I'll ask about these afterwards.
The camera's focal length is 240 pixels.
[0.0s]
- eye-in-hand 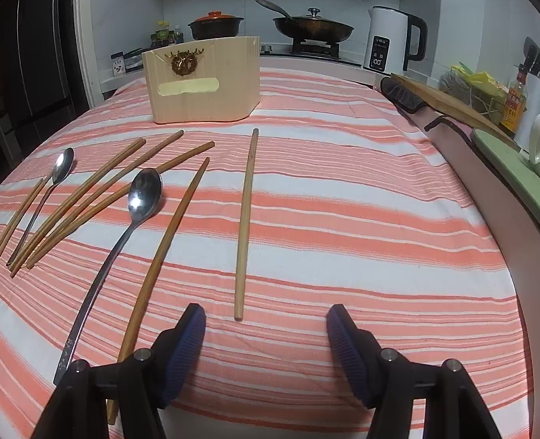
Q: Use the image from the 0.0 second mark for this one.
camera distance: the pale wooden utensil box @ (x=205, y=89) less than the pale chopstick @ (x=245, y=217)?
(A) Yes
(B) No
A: B
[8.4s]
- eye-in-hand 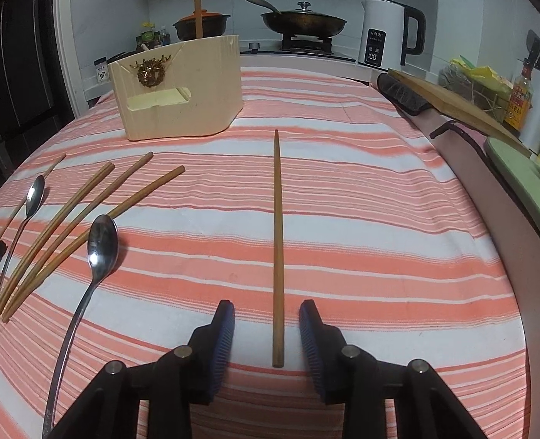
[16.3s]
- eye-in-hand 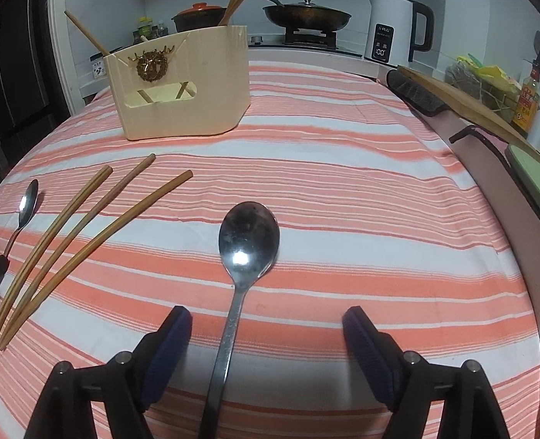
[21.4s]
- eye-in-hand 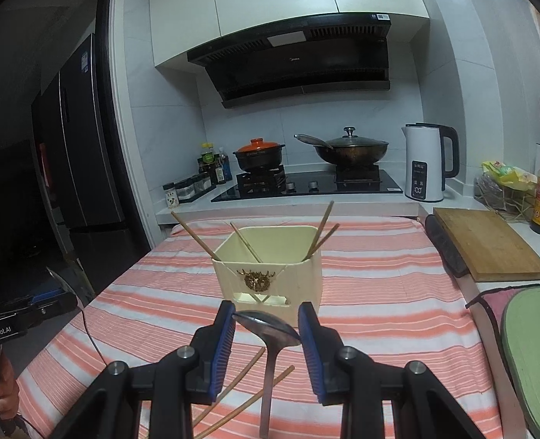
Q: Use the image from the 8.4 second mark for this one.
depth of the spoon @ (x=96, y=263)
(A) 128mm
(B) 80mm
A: A
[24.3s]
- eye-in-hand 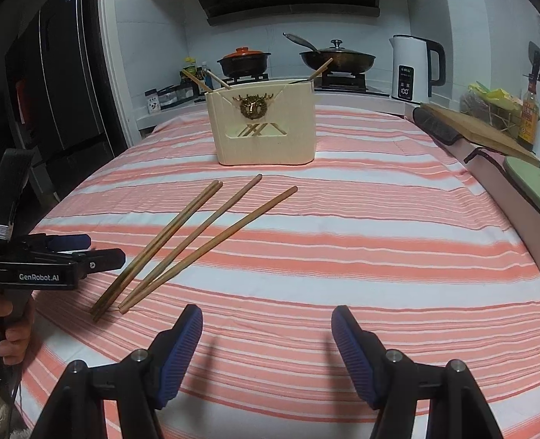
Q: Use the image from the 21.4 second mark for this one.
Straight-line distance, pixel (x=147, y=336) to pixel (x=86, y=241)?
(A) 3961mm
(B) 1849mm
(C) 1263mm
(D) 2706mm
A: C
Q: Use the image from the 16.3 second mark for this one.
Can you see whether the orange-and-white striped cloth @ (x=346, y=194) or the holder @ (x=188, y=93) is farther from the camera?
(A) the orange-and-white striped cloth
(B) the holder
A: B
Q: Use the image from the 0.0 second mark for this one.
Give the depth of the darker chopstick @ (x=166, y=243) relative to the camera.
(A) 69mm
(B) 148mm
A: B
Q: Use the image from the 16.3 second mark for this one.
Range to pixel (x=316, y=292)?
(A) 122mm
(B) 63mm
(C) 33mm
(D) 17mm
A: A
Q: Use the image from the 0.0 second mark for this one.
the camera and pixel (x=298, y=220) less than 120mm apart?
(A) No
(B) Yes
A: A
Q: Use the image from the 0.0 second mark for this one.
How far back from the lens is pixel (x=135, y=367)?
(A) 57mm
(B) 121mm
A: A
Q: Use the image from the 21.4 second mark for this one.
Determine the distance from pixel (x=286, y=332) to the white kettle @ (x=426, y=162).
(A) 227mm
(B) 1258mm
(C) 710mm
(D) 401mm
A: C
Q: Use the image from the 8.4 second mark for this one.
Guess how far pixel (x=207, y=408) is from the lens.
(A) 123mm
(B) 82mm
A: B
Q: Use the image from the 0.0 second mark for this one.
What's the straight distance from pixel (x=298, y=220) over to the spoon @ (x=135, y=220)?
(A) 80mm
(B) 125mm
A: B
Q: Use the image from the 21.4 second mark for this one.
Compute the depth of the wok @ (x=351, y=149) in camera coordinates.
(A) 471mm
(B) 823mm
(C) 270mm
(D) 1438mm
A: B
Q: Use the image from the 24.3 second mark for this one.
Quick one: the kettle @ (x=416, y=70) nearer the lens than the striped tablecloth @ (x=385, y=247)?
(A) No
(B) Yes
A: A
